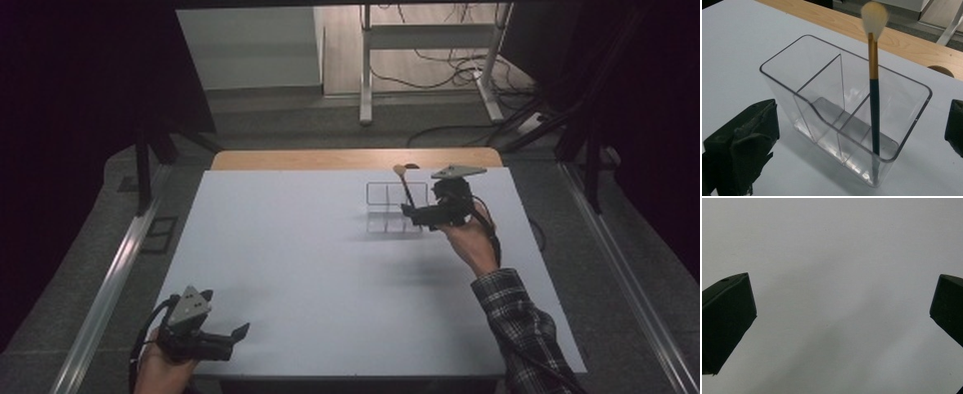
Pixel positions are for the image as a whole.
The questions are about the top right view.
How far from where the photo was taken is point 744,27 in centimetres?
39.0

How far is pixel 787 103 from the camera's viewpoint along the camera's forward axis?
0.537 ft

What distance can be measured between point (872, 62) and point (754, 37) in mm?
312

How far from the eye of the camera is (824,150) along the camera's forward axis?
204mm

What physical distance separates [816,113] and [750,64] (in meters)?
0.24

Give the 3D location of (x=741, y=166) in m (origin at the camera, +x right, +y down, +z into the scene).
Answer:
(-0.032, 0.025, 0.065)

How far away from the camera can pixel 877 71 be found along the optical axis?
0.14 meters

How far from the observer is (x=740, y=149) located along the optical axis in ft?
0.21

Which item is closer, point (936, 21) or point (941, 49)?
point (941, 49)

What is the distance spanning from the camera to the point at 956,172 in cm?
17.7

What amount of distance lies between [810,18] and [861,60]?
1.091ft

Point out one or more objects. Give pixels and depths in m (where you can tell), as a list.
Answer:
- makeup brush (874, 110): 0.147 m
- clear plastic organizer (806, 77)

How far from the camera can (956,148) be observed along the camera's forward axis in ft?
0.26

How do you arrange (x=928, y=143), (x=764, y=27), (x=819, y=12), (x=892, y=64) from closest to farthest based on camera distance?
(x=928, y=143) < (x=892, y=64) < (x=764, y=27) < (x=819, y=12)

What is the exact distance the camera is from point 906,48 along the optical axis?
0.33 meters

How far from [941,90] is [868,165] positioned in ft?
0.58

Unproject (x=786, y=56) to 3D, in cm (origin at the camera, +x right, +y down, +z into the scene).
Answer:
(-4.2, -3.8, 16.8)

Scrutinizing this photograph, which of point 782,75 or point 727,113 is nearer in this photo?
point 782,75
